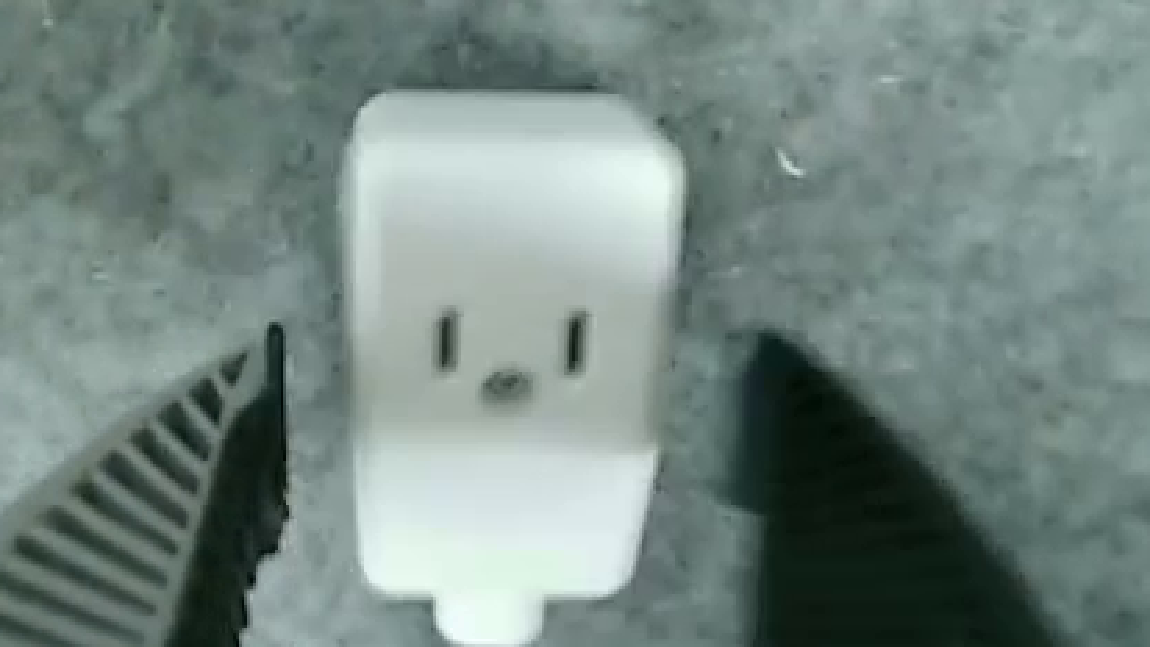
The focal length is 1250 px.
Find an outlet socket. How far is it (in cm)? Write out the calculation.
Position in the image: (512, 320)
Edges: (354, 452), (656, 452)
Size in the image = 656 - 354 = 302 px
True size ≈ 2.7 cm
Depth = focal length × true size / size in the image = 1250 × 2.7 / 302 = 11.2 cm
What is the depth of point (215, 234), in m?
0.139
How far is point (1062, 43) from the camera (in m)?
0.122
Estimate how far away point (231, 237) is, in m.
0.138
